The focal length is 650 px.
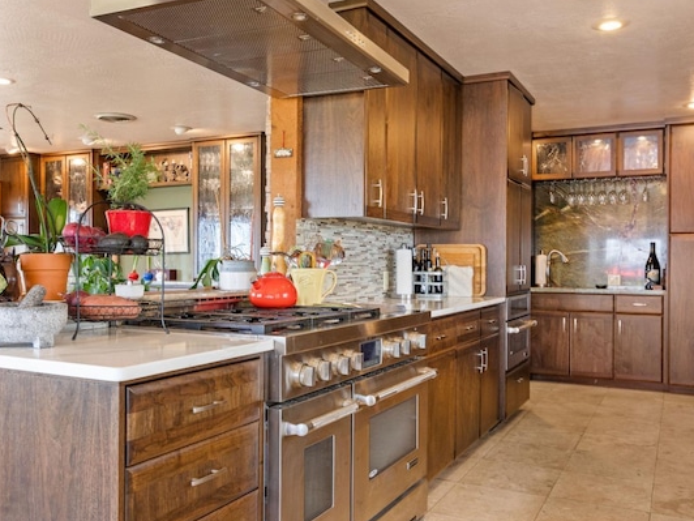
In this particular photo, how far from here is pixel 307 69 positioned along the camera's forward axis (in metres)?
2.55

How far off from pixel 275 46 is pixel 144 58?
7.11 ft

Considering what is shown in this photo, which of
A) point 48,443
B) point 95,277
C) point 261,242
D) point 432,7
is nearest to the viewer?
point 48,443

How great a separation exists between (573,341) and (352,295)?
288 centimetres

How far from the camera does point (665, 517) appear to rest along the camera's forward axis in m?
2.87

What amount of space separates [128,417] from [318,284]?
4.96ft

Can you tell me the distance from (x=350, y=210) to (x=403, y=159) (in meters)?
0.60

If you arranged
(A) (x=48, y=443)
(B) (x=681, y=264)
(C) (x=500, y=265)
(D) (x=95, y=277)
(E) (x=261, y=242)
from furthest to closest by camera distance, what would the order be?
1. (E) (x=261, y=242)
2. (B) (x=681, y=264)
3. (C) (x=500, y=265)
4. (D) (x=95, y=277)
5. (A) (x=48, y=443)

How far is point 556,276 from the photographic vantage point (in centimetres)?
650

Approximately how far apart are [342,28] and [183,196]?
553cm

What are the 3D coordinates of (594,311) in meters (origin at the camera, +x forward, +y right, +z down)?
(5.79, 2.18, 0.45)

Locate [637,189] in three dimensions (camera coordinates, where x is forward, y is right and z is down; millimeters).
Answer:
(6179, 2730, -663)

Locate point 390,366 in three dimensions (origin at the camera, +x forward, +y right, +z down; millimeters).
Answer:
(2552, 170, 413)

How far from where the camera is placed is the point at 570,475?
342 cm

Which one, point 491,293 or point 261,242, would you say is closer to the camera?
point 491,293

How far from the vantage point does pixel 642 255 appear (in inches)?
243

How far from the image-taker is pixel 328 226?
11.6 ft

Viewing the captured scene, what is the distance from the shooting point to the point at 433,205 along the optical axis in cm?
403

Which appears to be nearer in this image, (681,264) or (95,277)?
(95,277)

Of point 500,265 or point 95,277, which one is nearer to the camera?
point 95,277

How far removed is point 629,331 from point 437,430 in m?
3.25

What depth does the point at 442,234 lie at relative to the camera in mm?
4593

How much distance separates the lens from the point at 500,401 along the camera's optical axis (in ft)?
14.1
